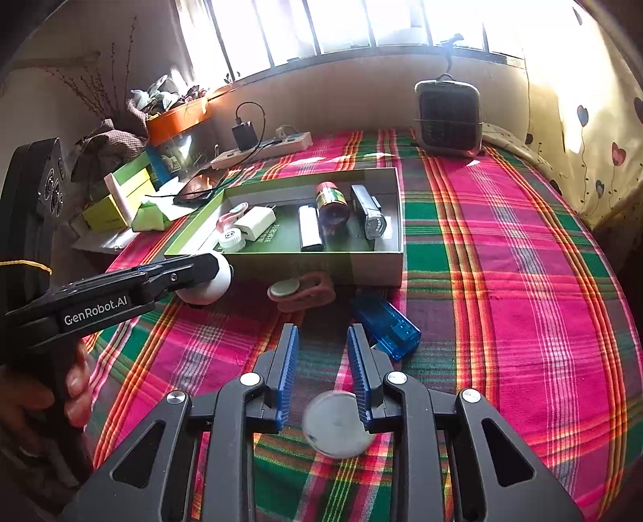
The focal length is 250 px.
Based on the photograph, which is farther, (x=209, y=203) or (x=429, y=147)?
(x=429, y=147)

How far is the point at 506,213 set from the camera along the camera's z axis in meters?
0.217

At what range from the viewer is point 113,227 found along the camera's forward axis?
19.73 inches

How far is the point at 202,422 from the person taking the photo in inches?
2.43

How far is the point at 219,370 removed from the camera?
164 mm

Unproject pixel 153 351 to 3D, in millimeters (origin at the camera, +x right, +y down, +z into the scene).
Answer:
(-158, 78, 187)

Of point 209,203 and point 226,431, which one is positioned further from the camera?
point 209,203

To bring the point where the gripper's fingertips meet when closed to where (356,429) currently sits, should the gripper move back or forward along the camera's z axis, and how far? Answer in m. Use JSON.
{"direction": "back", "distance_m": 0.026}

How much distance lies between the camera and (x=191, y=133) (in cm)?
57.9

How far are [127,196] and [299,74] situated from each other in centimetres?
54.4

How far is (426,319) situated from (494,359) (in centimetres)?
5.8

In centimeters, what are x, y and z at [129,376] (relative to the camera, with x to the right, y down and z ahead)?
(-18.5, 10.4, 17.0)

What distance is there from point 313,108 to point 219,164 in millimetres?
282

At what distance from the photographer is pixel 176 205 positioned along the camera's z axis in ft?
1.266

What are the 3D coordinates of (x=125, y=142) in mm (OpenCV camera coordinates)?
(-498, -326, 423)

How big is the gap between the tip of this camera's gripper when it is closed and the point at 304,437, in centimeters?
6.3

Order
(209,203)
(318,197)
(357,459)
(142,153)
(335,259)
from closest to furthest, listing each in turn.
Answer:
(357,459) → (335,259) → (318,197) → (209,203) → (142,153)

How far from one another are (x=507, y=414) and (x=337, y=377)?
11.4cm

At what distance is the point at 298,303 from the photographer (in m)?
0.186

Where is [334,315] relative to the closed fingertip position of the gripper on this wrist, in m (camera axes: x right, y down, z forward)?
(0.010, -0.003, 0.052)

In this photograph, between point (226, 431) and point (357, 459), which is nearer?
point (226, 431)

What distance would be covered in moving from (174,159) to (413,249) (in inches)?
28.10

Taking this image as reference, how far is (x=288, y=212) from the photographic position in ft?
0.978

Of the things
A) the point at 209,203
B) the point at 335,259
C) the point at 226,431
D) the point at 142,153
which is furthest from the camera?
the point at 142,153

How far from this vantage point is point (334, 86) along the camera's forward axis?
492 mm

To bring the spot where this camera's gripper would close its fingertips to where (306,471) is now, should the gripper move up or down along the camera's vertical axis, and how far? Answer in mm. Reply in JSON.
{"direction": "down", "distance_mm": 77}

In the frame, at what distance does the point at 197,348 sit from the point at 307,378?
3.94 inches
